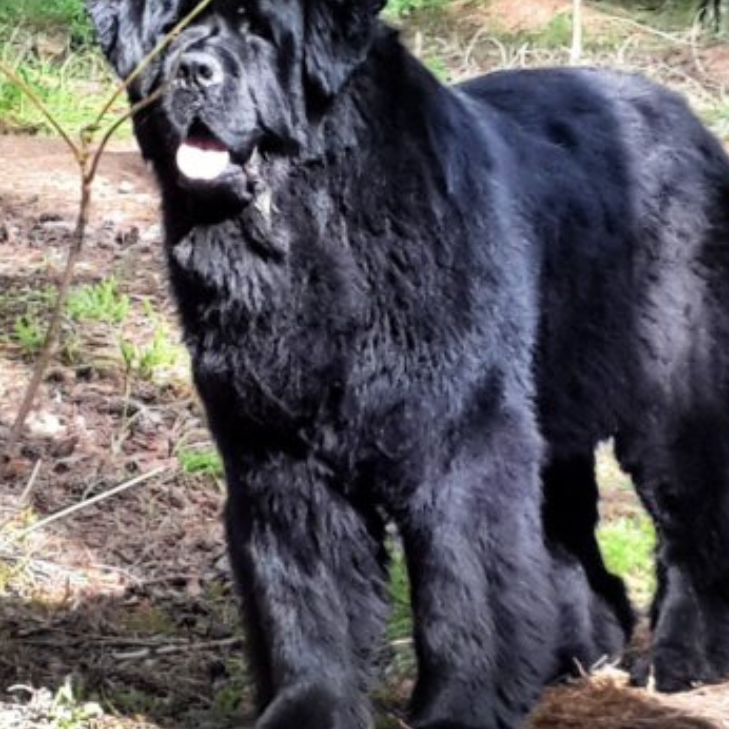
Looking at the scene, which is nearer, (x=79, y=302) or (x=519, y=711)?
(x=519, y=711)

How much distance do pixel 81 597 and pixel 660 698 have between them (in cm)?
163

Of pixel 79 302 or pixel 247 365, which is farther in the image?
pixel 79 302

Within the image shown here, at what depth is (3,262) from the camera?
25.3ft

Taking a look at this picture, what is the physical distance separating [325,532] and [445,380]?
42 centimetres

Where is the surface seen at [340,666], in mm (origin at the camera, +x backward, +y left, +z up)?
(-4478, 53, -663)

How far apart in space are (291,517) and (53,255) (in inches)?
146

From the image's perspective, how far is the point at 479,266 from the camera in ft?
14.6

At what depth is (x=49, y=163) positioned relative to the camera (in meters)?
8.96

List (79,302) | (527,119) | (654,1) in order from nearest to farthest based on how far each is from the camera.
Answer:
(527,119), (79,302), (654,1)

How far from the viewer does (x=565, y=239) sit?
4865 mm

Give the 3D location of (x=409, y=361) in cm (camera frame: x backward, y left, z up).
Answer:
(-431, -10, 1)

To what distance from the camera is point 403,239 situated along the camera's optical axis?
4.32 metres

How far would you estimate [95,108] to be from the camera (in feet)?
30.3

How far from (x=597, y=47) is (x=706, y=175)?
7.15 meters

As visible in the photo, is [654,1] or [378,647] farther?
[654,1]

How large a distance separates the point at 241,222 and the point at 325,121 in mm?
280

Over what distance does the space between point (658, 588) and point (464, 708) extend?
3.11ft

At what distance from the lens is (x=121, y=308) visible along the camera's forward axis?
7462mm

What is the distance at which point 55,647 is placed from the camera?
17.2 feet

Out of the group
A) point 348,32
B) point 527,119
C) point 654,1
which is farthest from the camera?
point 654,1

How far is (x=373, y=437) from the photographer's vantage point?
431cm

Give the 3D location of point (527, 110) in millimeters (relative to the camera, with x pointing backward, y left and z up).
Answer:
(-5029, -409, 635)
